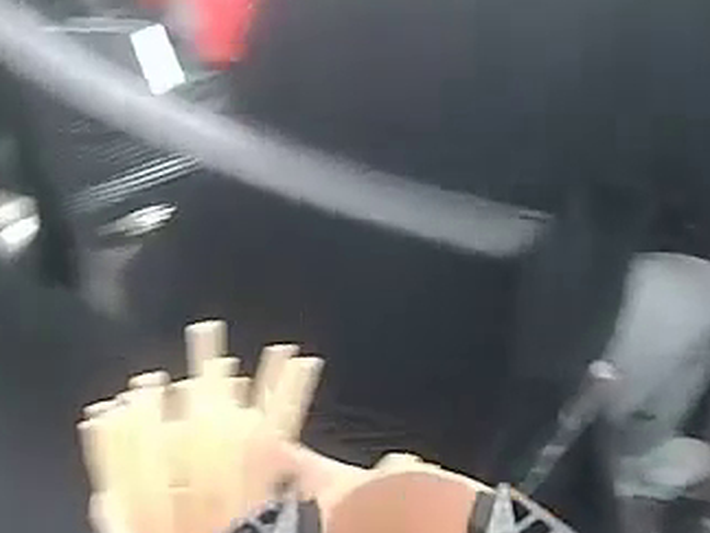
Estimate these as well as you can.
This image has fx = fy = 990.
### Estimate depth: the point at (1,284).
62.7 cm

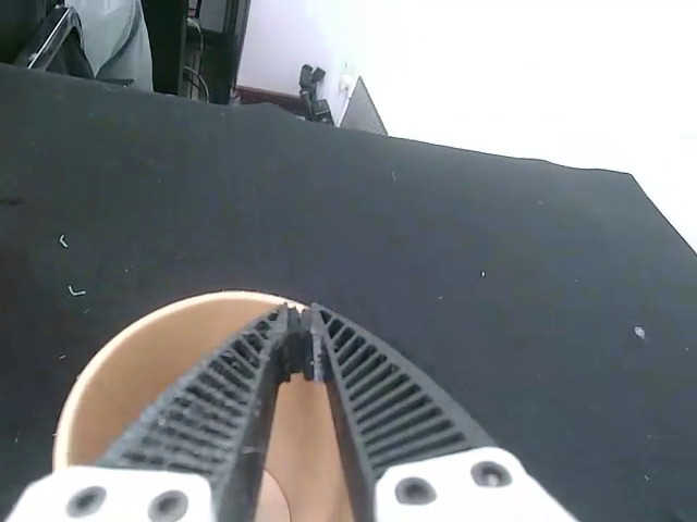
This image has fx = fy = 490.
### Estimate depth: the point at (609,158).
58.6 cm

